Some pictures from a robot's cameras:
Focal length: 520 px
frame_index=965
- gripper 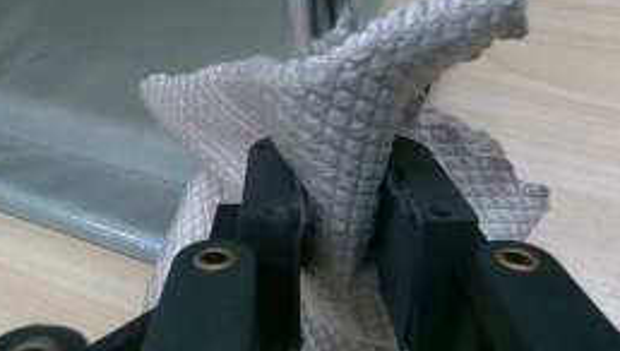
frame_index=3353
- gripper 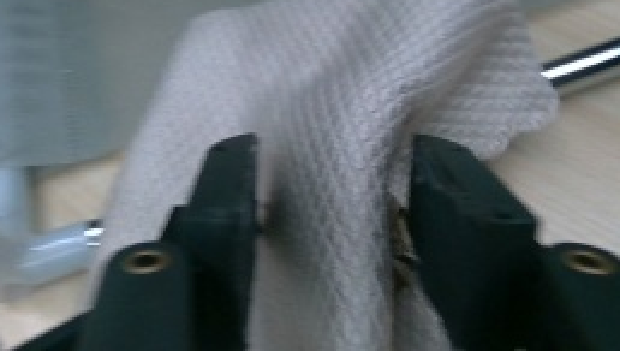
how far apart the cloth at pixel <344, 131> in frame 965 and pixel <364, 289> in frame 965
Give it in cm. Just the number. 3.1
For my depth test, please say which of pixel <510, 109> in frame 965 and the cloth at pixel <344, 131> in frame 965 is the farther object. pixel <510, 109> in frame 965
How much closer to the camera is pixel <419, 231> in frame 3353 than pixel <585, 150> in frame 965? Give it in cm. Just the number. 9.3
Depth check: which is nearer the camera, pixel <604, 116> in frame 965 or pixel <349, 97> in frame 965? pixel <349, 97> in frame 965
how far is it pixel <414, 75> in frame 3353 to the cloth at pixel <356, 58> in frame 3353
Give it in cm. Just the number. 1.2
